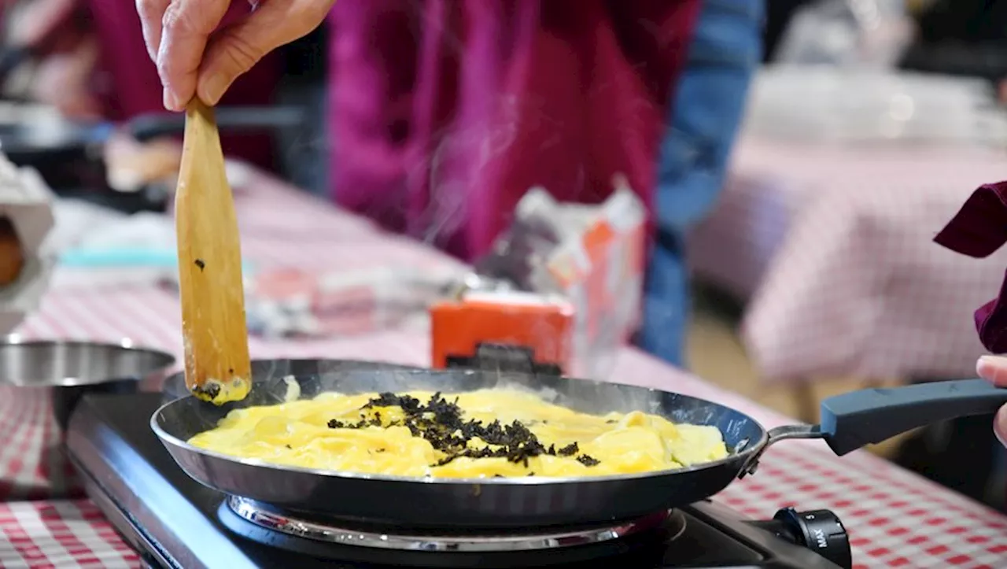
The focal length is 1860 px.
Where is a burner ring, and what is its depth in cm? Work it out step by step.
Position in the image: (449, 540)
Endpoints: (227, 504), (675, 536)
Size in the image = √((675 − 227)² + (536 − 504)²) = 449 px
Actual size ≈ 18.7 cm
Distance from the camera = focal length × actual size / size in the image = 1860 × 18.7 / 449 = 77.5 cm
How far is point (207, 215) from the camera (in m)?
0.883
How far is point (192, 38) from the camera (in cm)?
90.2
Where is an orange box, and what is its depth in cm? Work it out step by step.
Position in the image: (503, 326)
Endpoints: (430, 324), (573, 327)
Size in the image = √((573 − 430)² + (327 − 324)²) = 143 px
Actual size ≈ 8.6 cm
Distance from the camera = focal length × actual size / size in the image = 1860 × 8.6 / 143 = 111.9 cm
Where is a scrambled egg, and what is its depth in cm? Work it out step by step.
Position in the image: (459, 438)
Endpoints: (193, 438), (724, 446)
Size in the image = √((724 − 193)² + (446 − 438)²) = 531 px
Actual size ≈ 24.0 cm
Distance from the camera = focal length × actual size / size in the image = 1860 × 24.0 / 531 = 84.1 cm
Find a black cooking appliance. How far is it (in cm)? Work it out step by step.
Position in the image: (345, 541)
Endpoints: (86, 486), (847, 565)
Size in the image = √((847 − 86)² + (565 − 486)²) = 765 px
Actual size ≈ 33.0 cm
Distance from the camera = focal length × actual size / size in the image = 1860 × 33.0 / 765 = 80.2 cm
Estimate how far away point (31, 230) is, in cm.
116.7
